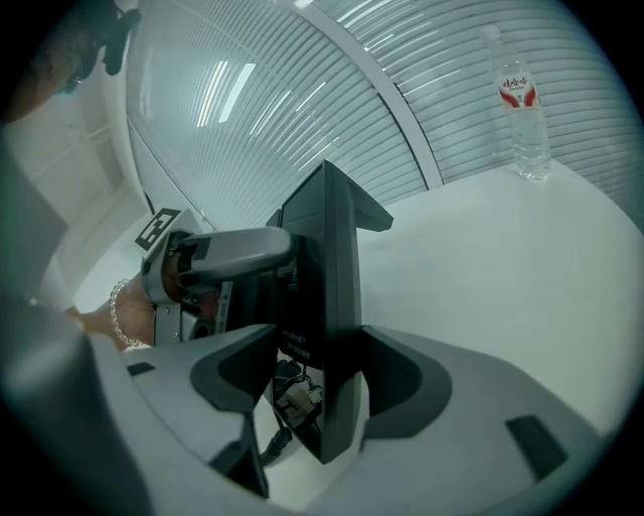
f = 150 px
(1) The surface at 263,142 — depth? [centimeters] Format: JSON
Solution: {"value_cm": 37.6}
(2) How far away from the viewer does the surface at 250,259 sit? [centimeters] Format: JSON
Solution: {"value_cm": 9.3}
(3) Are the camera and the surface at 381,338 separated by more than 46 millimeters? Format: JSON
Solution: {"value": true}
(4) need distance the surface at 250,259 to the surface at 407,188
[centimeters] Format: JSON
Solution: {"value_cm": 38.0}
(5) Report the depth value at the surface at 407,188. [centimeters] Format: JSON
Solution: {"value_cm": 32.6}
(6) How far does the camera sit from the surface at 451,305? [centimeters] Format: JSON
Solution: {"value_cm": 12.3}
